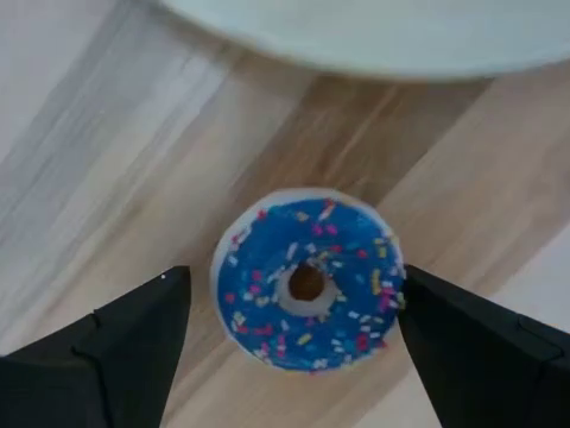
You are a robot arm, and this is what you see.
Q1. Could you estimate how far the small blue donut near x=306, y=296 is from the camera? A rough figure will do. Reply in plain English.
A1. Around 98 mm.

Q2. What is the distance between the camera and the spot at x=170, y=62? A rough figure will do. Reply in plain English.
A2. About 97 mm.

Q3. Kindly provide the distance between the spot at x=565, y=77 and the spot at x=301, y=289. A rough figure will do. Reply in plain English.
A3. Approximately 85 mm.

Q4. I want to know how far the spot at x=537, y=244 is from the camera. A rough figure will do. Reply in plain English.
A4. Maybe 110 mm.

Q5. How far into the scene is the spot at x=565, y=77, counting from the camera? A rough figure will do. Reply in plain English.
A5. Approximately 101 mm.

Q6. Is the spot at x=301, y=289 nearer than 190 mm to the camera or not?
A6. Yes.

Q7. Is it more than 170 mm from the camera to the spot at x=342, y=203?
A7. No.

